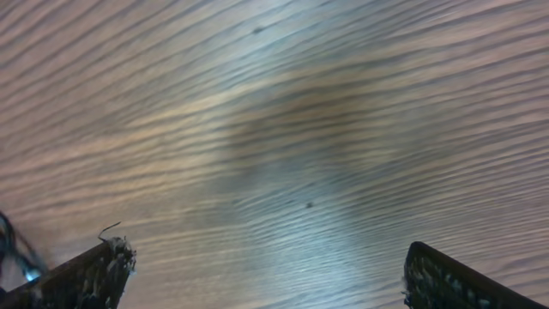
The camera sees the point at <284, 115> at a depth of 17 cm.
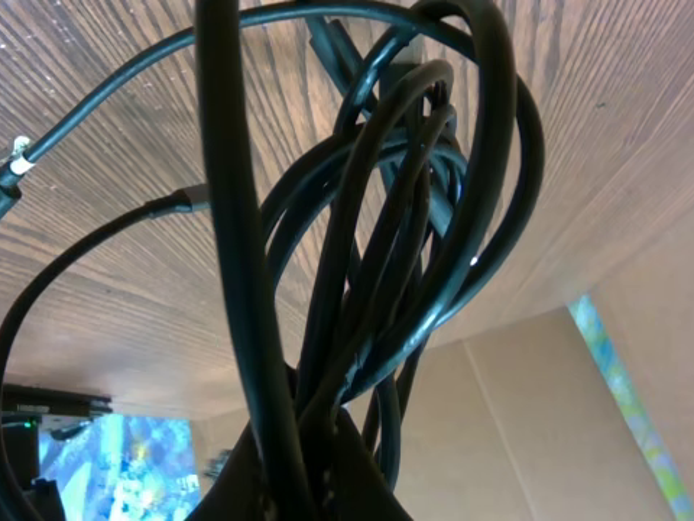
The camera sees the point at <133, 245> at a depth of 28 cm.
